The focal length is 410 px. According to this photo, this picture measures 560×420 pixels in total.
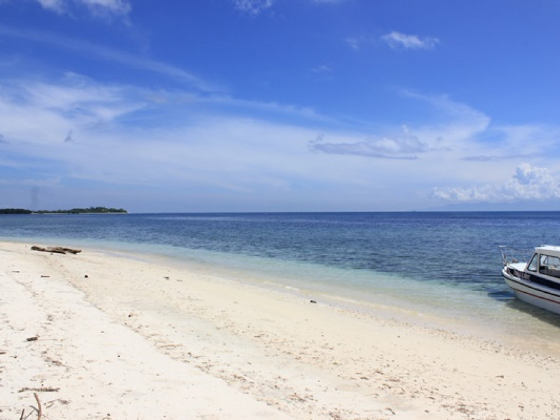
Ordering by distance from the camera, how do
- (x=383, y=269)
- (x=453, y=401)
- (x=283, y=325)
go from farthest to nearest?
(x=383, y=269), (x=283, y=325), (x=453, y=401)

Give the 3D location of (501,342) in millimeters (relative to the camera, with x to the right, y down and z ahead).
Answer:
(5989, 3589, 10986)

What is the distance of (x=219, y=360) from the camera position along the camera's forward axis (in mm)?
7762

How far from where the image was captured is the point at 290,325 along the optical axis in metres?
11.3

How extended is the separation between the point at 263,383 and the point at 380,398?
1907 mm

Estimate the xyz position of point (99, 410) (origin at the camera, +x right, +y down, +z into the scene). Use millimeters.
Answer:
(-2309, 2570, 5226)

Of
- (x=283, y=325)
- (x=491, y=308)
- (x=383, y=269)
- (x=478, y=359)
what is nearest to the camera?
(x=478, y=359)

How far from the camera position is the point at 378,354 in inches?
353

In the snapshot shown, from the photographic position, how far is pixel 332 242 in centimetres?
4326

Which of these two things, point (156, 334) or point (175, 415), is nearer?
point (175, 415)

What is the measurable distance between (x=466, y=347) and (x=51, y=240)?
46024 millimetres

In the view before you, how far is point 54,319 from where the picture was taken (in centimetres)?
941

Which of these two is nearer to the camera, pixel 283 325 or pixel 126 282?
pixel 283 325

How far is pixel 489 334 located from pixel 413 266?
13.6m

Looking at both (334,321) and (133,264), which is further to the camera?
(133,264)

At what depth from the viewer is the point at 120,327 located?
9390 mm

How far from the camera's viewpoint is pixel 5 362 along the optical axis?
6489mm

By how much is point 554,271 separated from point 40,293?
17.9 metres

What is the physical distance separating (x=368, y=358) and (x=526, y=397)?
113 inches

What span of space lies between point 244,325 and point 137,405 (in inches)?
217

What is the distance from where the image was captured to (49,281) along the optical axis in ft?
49.7

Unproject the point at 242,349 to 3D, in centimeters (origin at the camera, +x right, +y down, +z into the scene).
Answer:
(-80, 297, 869)

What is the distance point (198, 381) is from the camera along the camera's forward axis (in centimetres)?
651
